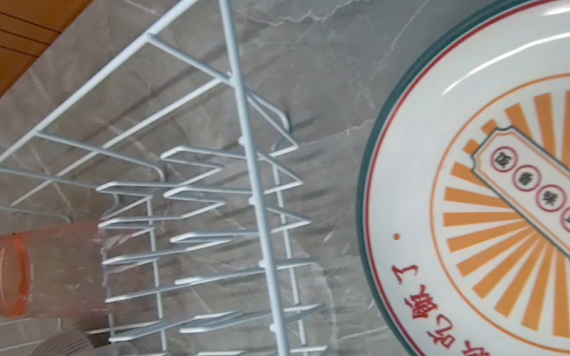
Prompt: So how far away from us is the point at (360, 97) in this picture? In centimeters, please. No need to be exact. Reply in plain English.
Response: The camera is separated from the point at (360, 97) by 28 cm.

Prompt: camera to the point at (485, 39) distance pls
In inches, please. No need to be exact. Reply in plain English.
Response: From the lens, the point at (485, 39) is about 8 in away.

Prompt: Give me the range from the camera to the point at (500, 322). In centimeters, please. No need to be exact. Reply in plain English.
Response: The camera is separated from the point at (500, 322) by 19 cm.

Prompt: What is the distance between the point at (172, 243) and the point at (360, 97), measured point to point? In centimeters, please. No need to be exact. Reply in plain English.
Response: The segment joining the point at (172, 243) and the point at (360, 97) has a length of 22 cm.

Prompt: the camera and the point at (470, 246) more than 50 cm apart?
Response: no

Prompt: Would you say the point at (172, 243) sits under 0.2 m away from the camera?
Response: no

